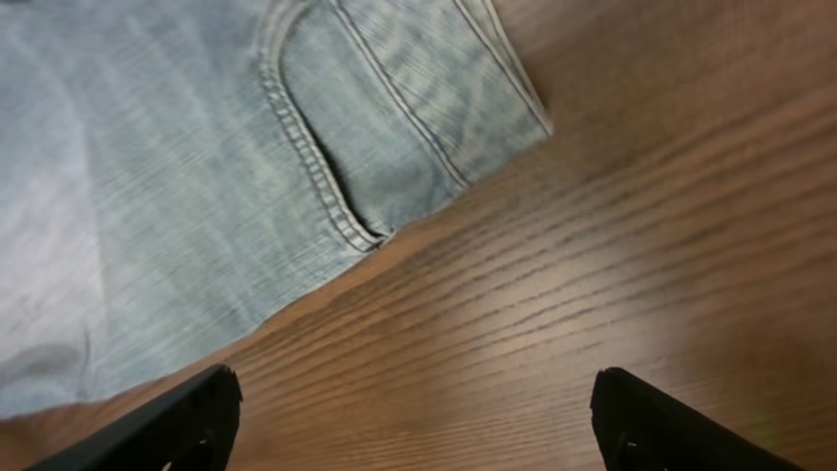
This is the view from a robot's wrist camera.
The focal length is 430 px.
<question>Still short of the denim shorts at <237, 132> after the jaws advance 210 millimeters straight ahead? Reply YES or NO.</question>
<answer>NO</answer>
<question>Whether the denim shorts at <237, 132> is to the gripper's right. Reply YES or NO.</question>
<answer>NO</answer>
